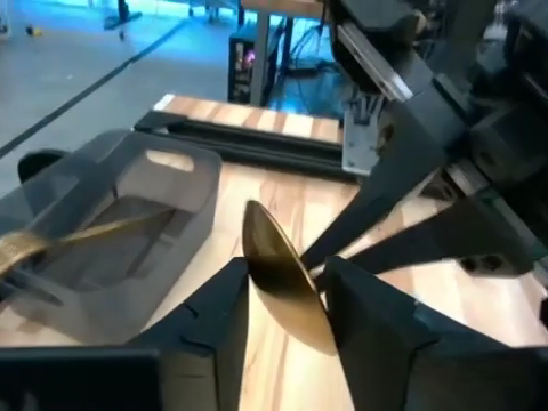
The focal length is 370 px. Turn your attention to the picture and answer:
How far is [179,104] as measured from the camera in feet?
1.990

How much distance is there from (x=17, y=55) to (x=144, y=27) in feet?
4.263

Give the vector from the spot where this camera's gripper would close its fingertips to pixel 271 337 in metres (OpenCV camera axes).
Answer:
(-0.007, 0.087, 0.191)

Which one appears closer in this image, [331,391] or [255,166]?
[331,391]

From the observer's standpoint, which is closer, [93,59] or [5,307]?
[5,307]

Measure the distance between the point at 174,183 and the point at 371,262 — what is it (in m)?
0.294

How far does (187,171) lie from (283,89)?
2.204 metres

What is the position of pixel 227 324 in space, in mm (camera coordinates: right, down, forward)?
(-8, 21, 66)

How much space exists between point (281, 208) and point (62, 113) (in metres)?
2.292

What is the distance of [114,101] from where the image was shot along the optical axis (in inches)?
94.72

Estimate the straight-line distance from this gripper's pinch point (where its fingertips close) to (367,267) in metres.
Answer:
0.043

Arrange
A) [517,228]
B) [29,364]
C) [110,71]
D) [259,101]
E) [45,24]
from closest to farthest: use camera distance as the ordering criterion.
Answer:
[29,364] → [517,228] → [259,101] → [110,71] → [45,24]

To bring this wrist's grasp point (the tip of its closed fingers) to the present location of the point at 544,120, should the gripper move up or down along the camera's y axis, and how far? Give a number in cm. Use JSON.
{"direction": "up", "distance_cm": 4.7}

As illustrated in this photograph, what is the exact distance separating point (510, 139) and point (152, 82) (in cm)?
289.4

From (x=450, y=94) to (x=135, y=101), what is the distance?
2.593 m

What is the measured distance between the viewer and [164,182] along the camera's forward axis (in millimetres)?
396

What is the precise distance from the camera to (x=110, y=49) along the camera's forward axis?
10.385 feet

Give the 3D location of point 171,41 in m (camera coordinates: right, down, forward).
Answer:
(-0.981, -1.567, 3.488)

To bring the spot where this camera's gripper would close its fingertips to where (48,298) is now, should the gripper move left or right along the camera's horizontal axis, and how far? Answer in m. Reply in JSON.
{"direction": "left", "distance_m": 0.161}

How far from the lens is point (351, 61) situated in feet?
0.595

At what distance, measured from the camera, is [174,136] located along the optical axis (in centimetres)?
50.5

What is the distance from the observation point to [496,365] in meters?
0.043

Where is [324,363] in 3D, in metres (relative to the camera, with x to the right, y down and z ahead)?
(0.039, 0.123, 0.288)

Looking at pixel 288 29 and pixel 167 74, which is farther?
pixel 167 74

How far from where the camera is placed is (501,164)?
0.415ft

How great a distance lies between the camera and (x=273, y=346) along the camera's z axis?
0.965ft

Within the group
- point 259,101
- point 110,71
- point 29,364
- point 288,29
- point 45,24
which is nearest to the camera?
point 29,364
